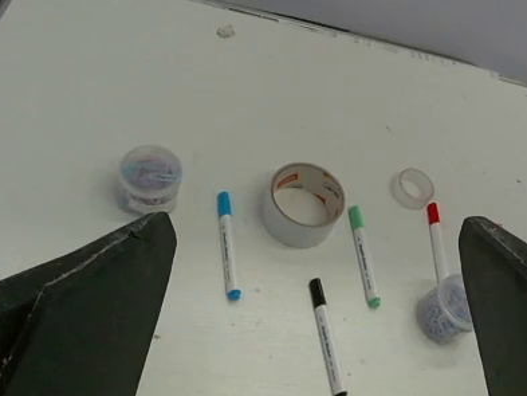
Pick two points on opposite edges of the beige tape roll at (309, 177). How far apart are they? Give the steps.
Actual span ≈ 9.6 cm
Edges: (283, 243), (321, 168)
Span in pixels = √((321 − 283)² + (243 − 168)²) = 84 px
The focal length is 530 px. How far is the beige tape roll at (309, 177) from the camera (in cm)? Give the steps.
Distance = focal length × actual span / span in pixels = 530 × 9.6 / 84 = 60.6 cm
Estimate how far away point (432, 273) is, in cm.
61.5
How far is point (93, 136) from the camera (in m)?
0.579
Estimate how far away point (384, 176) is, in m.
0.681
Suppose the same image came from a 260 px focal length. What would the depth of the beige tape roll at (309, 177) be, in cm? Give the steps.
Distance = focal length × actual span / span in pixels = 260 × 9.6 / 84 = 29.7 cm
